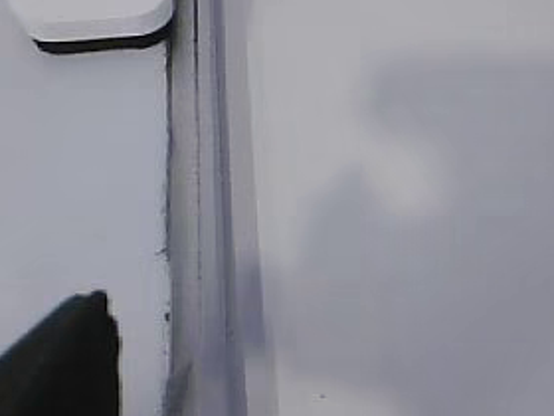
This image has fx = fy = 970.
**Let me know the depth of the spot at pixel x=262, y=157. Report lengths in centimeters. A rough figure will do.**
Around 36 cm.

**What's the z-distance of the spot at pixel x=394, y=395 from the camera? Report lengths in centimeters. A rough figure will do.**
Somewhere near 31 cm.

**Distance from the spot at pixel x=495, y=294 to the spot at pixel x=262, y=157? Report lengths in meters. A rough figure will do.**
Just about 0.10 m.

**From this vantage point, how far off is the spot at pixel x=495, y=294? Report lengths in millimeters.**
I'd estimate 330 mm.

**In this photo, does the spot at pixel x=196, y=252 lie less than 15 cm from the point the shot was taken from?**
nope

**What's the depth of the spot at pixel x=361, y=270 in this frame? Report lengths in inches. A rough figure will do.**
I'd say 13 in.

